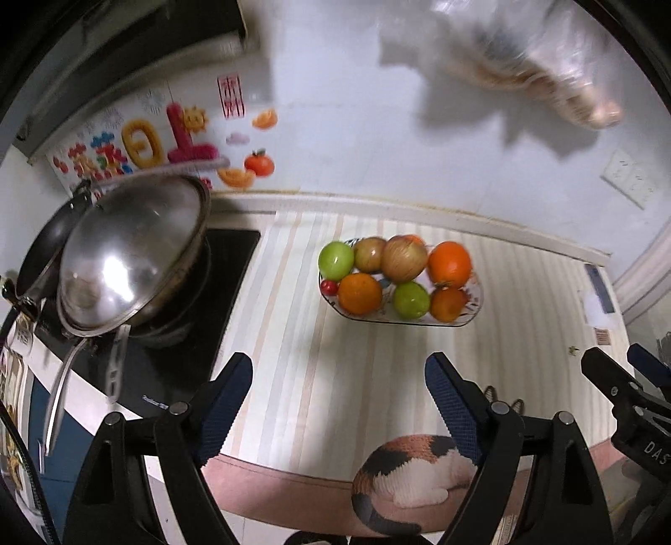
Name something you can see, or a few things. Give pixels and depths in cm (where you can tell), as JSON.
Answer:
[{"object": "dark wok", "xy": [46, 247]}, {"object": "black cooktop", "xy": [235, 247], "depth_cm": 47.0}]

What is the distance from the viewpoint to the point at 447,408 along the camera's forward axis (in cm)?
8.9

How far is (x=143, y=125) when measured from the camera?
33.9 cm

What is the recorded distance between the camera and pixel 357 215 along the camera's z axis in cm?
51.7

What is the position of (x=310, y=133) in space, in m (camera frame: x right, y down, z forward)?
(-0.047, -0.256, 0.381)

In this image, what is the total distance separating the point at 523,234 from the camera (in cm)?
47.3

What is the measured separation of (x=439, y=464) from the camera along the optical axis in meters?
0.28

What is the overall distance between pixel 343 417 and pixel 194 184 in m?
0.42

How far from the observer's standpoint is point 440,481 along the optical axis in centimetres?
26.1

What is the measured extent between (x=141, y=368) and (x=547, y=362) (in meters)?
0.73

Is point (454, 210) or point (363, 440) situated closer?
point (363, 440)

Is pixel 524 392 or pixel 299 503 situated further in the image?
pixel 524 392

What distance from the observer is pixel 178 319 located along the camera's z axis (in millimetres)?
335

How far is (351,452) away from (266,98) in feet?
1.78

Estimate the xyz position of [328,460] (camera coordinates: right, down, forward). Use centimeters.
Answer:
(-1.2, 23.4, 28.6)

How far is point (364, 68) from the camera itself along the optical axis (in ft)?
0.89

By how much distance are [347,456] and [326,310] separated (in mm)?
225

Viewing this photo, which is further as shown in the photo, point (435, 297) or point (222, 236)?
point (222, 236)
